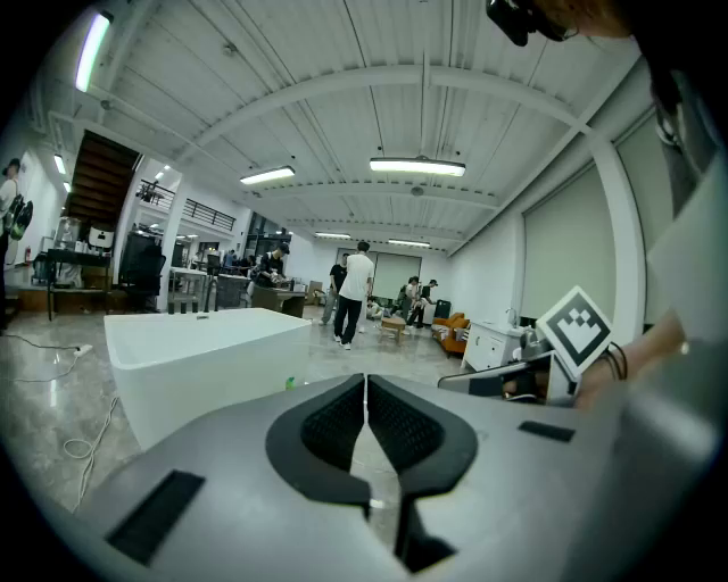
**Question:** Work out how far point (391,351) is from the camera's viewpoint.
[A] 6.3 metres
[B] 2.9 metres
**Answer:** B

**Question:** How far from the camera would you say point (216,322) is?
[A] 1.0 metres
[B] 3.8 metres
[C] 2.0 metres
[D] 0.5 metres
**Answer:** A

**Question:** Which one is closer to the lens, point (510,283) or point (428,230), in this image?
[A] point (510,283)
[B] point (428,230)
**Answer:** A

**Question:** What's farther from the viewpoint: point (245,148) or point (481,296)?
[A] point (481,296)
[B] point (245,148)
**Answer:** A

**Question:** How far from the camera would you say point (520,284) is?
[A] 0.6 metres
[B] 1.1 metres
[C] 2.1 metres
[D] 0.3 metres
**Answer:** C

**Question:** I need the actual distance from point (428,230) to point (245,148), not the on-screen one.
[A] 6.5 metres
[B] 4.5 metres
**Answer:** B

